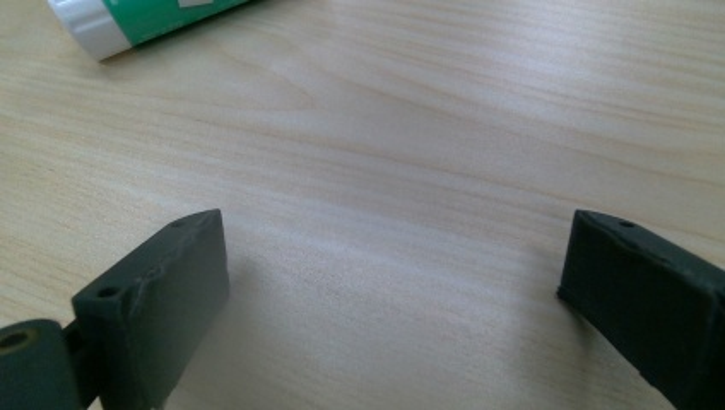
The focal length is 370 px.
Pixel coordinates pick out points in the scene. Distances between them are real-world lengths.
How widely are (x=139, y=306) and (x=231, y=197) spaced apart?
2.49 inches

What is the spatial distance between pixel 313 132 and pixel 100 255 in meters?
0.073

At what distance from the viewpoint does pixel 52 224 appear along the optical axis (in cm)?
10.9

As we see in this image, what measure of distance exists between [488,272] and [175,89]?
0.401ft

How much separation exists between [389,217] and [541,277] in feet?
0.150

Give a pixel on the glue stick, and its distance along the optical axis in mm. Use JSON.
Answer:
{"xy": [146, 23], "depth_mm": 131}

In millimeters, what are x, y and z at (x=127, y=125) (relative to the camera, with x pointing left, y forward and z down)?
(80, 126, -27)

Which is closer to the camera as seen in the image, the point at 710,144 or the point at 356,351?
the point at 356,351

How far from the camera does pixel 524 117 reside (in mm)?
129

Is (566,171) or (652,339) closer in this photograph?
(652,339)

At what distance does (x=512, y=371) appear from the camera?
0.302ft

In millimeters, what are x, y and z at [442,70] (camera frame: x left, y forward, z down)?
(-30, 138, -50)

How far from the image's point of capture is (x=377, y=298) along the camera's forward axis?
0.100 meters

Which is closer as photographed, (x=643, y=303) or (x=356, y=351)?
(x=643, y=303)

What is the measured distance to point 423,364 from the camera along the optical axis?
93 millimetres

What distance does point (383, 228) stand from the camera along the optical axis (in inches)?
4.31

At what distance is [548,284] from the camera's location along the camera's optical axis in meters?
0.102

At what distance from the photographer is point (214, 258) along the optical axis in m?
0.078
